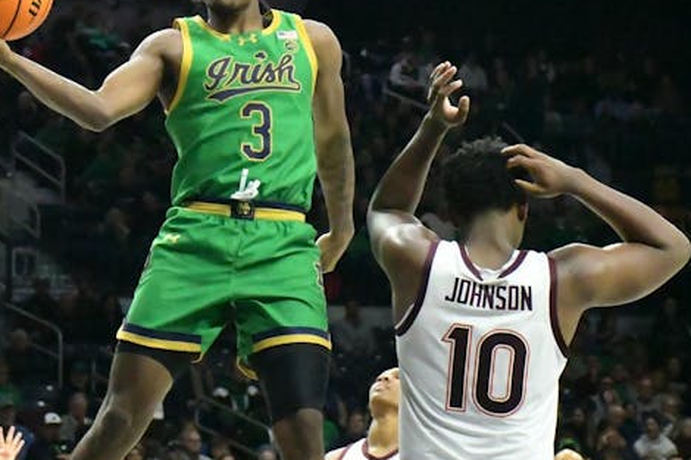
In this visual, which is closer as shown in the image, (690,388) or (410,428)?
(410,428)

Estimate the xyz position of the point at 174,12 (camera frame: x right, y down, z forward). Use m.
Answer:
(-2.53, -3.22, 30.07)

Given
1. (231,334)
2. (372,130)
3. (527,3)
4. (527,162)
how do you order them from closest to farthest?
(527,162)
(231,334)
(372,130)
(527,3)

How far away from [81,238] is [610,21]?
10807 mm

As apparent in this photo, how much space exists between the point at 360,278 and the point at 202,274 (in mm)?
16338

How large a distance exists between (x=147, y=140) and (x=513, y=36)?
24.8ft

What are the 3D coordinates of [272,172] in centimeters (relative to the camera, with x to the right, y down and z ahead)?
(-24, -19, 663)

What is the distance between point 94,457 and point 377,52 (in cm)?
2185

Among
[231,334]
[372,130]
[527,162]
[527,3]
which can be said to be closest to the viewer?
[527,162]

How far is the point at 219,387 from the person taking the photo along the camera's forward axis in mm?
20508

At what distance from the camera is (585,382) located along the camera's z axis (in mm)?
21723

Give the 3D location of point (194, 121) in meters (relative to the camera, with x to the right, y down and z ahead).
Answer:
(-0.49, -0.36, 6.66)

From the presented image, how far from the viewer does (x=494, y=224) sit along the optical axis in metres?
6.01

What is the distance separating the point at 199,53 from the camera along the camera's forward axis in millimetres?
6668

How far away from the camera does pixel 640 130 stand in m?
26.3

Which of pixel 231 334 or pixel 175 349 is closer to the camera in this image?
pixel 175 349

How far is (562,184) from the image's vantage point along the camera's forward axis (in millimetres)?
5910

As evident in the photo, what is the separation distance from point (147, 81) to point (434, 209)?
17059 mm

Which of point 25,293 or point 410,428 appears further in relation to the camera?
point 25,293

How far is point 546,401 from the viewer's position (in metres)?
5.98

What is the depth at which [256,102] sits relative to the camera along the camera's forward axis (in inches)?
262

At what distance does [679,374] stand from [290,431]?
659 inches

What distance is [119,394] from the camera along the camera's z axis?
21.3 feet
